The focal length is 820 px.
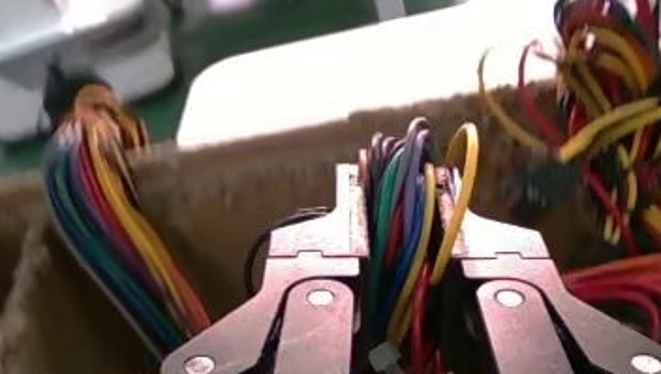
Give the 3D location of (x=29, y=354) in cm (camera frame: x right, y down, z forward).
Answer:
(-9.0, 5.0, 24.5)

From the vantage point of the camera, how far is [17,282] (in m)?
0.258

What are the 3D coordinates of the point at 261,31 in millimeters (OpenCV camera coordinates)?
(-228, -521, 2741)

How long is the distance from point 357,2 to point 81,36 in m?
0.903

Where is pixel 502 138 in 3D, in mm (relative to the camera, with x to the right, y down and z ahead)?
(51, -14, 241)

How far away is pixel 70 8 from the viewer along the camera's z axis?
7.927 ft

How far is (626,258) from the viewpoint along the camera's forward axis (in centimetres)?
21.8

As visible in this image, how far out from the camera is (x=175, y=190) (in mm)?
272

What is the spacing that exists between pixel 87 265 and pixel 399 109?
10.8cm

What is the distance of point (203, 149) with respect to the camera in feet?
0.878

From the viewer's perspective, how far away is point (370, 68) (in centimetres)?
83.6

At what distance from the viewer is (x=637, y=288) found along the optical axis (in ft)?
0.634

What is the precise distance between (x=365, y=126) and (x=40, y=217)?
115mm

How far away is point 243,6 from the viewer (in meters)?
2.948

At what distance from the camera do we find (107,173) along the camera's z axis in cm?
26.2

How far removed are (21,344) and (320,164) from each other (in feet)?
0.343

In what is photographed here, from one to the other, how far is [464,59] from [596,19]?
2.010ft
